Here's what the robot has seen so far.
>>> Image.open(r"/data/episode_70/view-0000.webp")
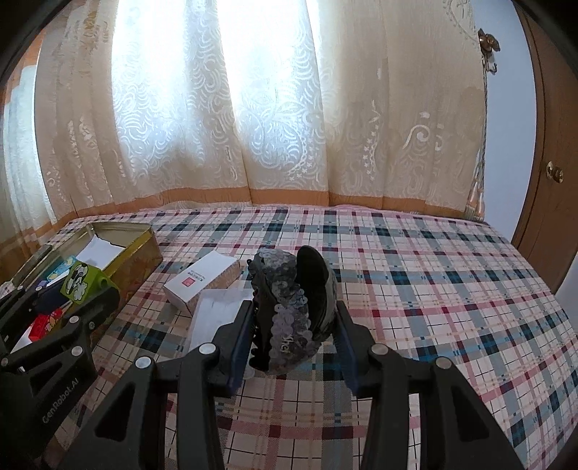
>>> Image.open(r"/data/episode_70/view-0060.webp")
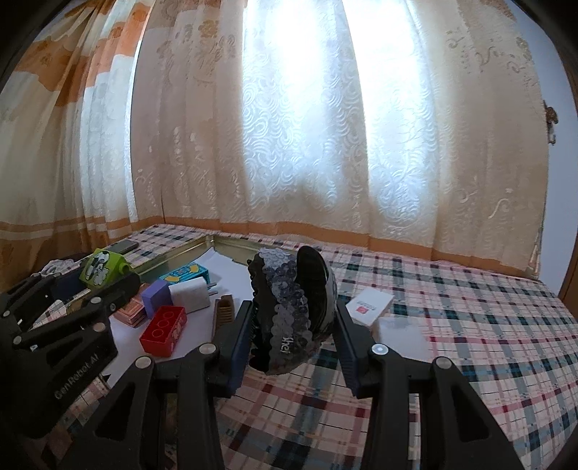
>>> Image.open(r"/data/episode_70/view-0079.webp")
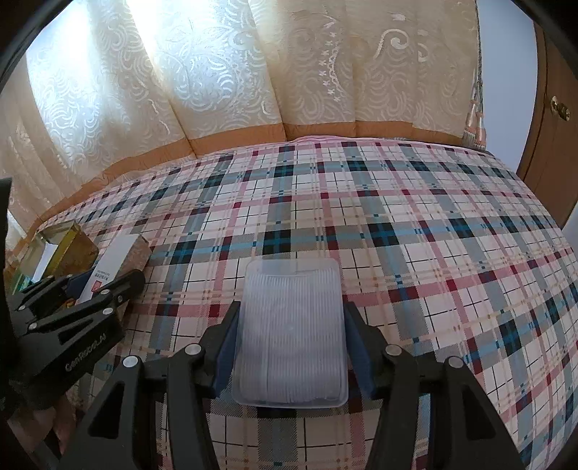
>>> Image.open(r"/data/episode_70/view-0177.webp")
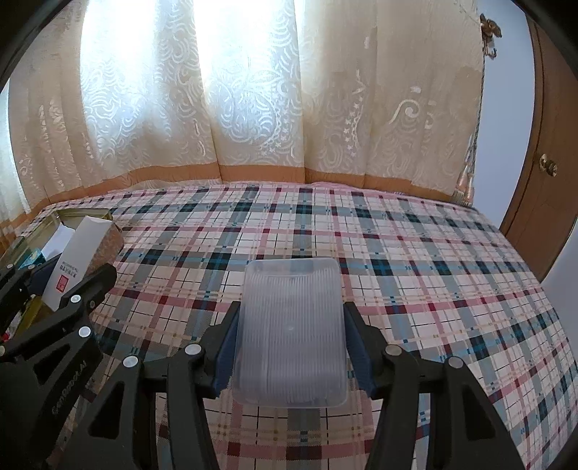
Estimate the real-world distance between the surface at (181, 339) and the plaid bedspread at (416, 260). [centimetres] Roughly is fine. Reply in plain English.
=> The segment joining the surface at (181, 339) and the plaid bedspread at (416, 260) has a length of 25 centimeters.
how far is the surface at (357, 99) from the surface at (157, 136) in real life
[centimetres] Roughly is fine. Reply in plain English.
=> The straight-line distance between the surface at (157, 136) and the surface at (357, 99) is 34 centimeters.
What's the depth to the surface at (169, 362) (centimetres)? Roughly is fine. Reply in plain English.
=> Along the camera's viewing axis, the surface at (169, 362) is 6 centimeters out.
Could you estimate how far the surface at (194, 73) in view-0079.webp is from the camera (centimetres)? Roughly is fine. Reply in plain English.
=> The distance from the camera to the surface at (194, 73) in view-0079.webp comes out to 20 centimeters.
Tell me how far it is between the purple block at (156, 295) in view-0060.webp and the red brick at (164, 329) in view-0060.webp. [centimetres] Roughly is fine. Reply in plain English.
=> The straight-line distance between the purple block at (156, 295) in view-0060.webp and the red brick at (164, 329) in view-0060.webp is 5 centimeters.
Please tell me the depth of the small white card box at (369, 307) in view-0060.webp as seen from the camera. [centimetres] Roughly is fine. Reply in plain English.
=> The small white card box at (369, 307) in view-0060.webp lies at roughly 24 centimeters from the camera.
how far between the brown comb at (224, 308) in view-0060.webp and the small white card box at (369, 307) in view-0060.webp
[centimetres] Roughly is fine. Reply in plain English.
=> The distance from the brown comb at (224, 308) in view-0060.webp to the small white card box at (369, 307) in view-0060.webp is 17 centimeters.
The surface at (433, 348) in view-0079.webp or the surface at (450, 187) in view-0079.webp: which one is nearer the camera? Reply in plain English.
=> Between the surface at (433, 348) in view-0079.webp and the surface at (450, 187) in view-0079.webp, the one more in the foreground is the surface at (433, 348) in view-0079.webp.
